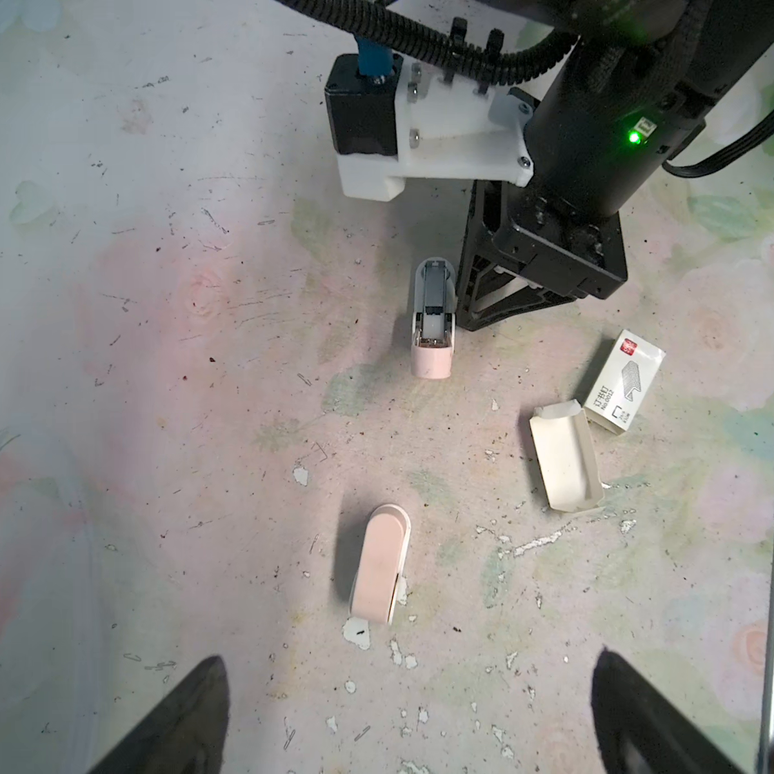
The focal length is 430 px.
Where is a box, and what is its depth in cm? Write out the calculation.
Pixel: (632, 364)
Edges: (601, 425), (644, 340)
Size in the image = √((644 - 601)² + (425 - 340)²) = 95 px
True size ≈ 5.8 cm
Distance = focal length × true size / size in the image = 430 × 5.8 / 95 = 26.3 cm
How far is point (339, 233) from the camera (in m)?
0.312
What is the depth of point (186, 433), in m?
0.300
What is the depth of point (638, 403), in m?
0.270
